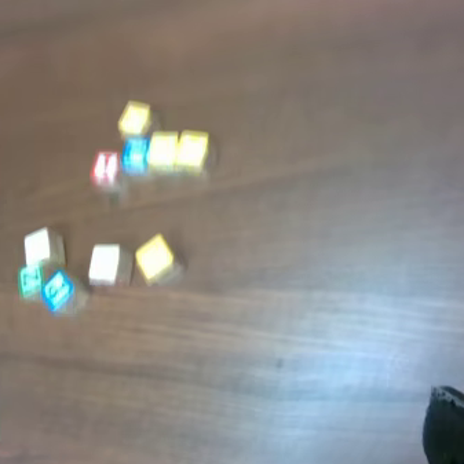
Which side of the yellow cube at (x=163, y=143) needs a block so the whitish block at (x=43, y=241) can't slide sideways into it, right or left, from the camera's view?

Left

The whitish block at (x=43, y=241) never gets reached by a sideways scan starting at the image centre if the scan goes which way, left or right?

Right

